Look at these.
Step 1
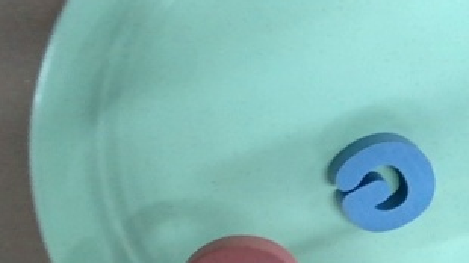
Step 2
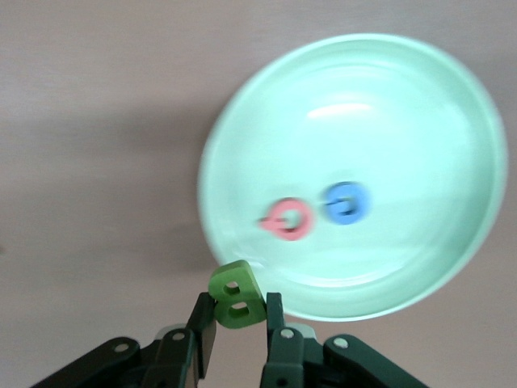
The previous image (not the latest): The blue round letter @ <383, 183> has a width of 3.0 centimetres.
